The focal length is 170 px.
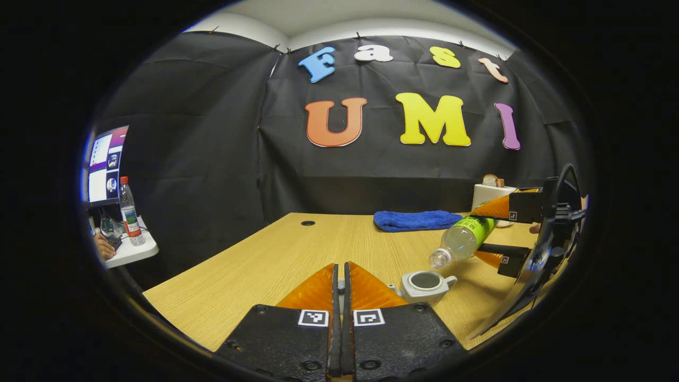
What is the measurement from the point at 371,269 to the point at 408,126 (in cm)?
63.3

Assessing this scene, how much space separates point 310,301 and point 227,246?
77.2cm

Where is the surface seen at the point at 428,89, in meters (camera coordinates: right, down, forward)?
(0.418, -0.561, 0.568)

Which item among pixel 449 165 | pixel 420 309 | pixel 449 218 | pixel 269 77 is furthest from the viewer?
pixel 269 77

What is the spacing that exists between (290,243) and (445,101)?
0.889m

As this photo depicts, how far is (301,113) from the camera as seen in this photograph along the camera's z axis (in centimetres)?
75.1

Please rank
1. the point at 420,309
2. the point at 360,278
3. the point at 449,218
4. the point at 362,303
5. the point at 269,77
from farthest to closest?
the point at 269,77
the point at 449,218
the point at 360,278
the point at 362,303
the point at 420,309

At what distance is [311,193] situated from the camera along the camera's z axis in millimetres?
746

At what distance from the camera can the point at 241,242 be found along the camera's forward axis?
1.271ft

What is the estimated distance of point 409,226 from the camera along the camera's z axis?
0.490 m

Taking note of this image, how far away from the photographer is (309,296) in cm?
8.9

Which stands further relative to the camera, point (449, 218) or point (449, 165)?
point (449, 165)

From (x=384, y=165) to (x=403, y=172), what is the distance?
8.5 cm

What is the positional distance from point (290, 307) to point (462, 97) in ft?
3.208

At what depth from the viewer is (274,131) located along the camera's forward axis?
75.5 centimetres

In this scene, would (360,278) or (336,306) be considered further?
(360,278)

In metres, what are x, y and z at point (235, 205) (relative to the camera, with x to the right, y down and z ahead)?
(-0.480, 0.056, 0.678)

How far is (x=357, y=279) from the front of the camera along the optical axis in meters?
0.113

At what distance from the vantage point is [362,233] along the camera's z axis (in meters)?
0.495

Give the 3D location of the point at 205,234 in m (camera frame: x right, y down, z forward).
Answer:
(-0.581, 0.197, 0.545)

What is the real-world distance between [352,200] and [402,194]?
0.208 metres

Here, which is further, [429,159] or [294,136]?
[294,136]

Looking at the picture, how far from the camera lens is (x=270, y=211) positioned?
32.19 inches
